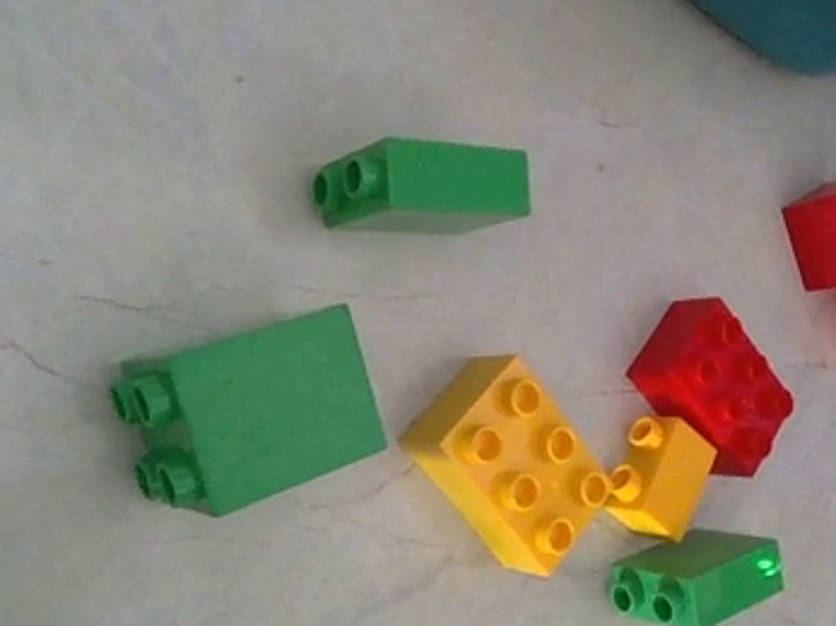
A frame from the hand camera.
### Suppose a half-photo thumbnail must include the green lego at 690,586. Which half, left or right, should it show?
Right

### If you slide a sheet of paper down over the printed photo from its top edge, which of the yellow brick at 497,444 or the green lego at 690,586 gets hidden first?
The yellow brick

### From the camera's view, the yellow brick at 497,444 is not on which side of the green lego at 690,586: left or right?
Right

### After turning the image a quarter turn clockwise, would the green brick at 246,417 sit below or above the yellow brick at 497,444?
Above

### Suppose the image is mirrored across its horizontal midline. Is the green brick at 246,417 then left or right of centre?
Left

